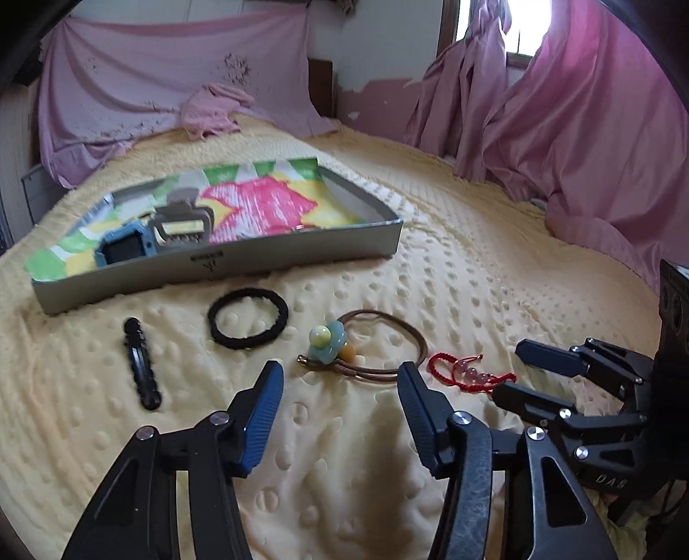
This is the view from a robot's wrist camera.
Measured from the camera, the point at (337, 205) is 0.324 meters away.
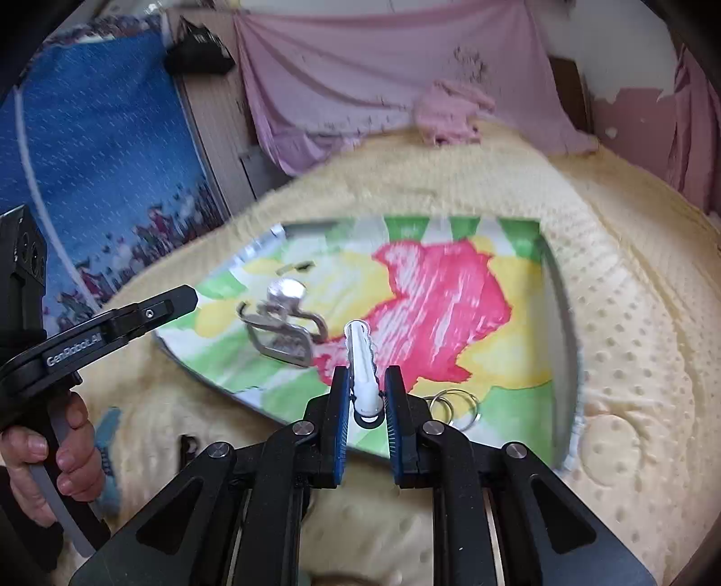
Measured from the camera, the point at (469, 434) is 0.137 meters away.
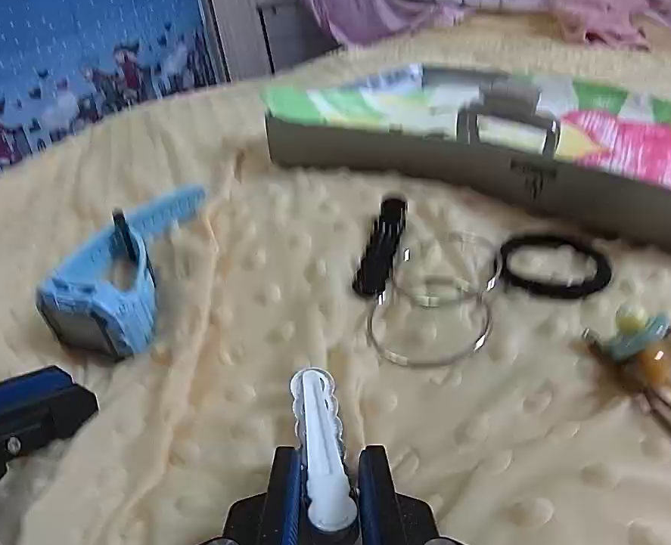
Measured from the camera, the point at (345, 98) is 0.381 meters away.
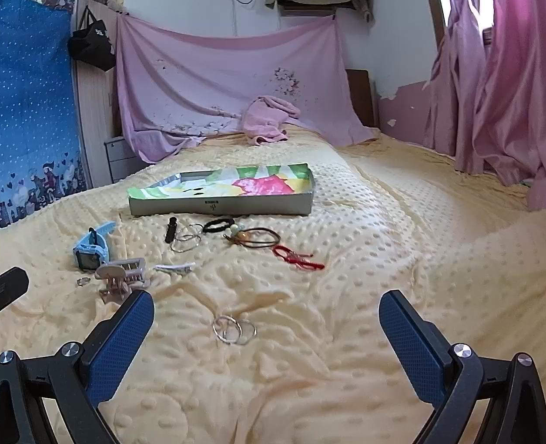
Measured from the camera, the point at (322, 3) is 1.463 meters away.
